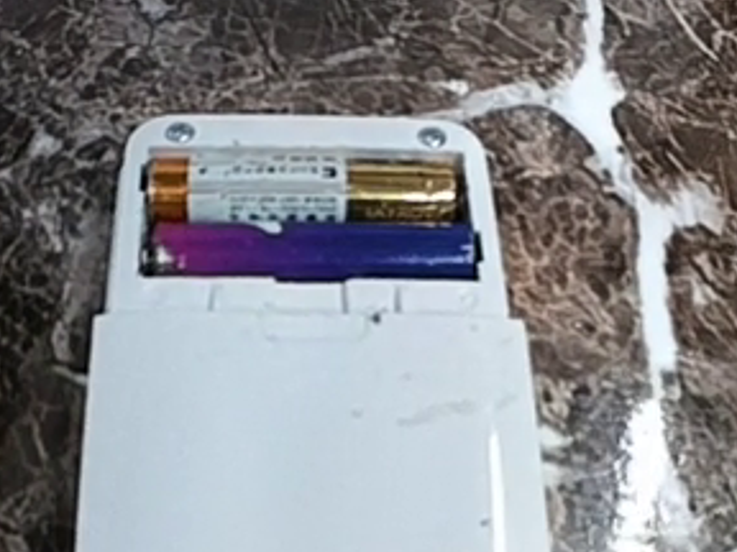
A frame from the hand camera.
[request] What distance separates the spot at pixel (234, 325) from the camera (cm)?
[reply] I'd estimate 10.5 cm.
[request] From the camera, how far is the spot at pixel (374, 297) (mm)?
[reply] About 110 mm from the camera.
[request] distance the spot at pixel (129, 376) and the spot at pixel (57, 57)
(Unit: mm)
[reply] Best guess: 75 mm.
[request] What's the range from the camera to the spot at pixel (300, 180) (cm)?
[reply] 12.1 cm or so.
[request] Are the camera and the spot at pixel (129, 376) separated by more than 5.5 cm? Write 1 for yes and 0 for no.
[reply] 1
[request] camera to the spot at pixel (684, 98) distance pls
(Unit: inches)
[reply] Depth: 6.2 in.
